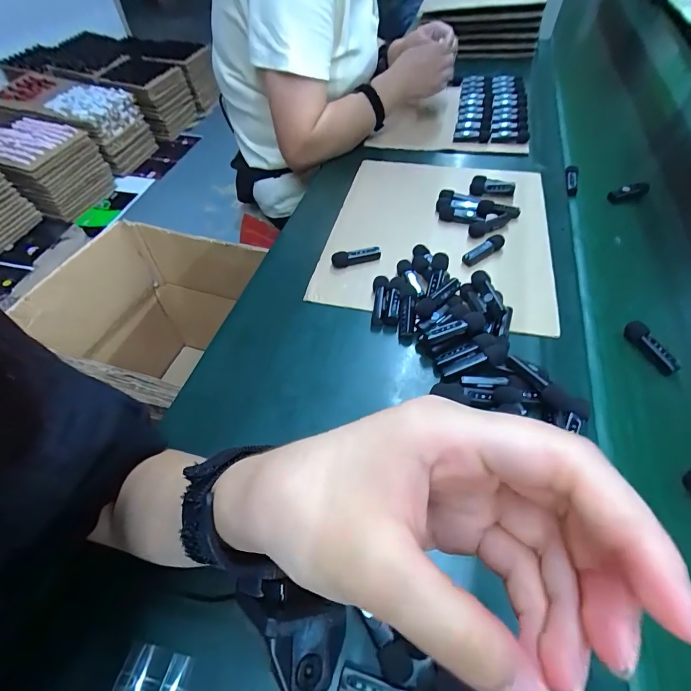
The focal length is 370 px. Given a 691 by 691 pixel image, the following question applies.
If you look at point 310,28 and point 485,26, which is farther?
point 485,26

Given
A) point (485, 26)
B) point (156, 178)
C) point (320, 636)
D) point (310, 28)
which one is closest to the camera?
point (320, 636)

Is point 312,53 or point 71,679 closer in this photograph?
point 71,679

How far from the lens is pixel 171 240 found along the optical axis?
0.700 metres

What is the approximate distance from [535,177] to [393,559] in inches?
26.25

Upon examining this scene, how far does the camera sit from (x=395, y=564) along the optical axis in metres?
0.092

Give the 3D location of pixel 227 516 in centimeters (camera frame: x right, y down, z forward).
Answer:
(-4.2, 6.0, 13.1)

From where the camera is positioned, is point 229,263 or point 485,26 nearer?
point 229,263

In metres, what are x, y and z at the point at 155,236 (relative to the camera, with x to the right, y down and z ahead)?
(-0.360, -0.206, 0.704)

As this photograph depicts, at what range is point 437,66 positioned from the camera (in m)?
0.666

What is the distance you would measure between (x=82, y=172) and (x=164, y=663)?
246.5 centimetres

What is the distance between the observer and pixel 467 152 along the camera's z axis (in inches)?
26.94

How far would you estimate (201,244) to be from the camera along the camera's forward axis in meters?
0.685

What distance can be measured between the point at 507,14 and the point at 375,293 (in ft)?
3.004

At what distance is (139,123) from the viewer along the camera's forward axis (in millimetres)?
2165

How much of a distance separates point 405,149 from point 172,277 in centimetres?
54.0

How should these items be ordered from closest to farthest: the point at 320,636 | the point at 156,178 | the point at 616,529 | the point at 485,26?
the point at 616,529, the point at 320,636, the point at 485,26, the point at 156,178

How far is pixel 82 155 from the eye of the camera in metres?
2.003

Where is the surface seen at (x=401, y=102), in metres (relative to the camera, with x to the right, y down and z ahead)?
(0.115, -0.495, 0.759)

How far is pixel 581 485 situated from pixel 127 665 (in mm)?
317

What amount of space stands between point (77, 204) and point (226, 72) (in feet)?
5.668

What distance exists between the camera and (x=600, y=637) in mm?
88

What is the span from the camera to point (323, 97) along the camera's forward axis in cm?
60.8
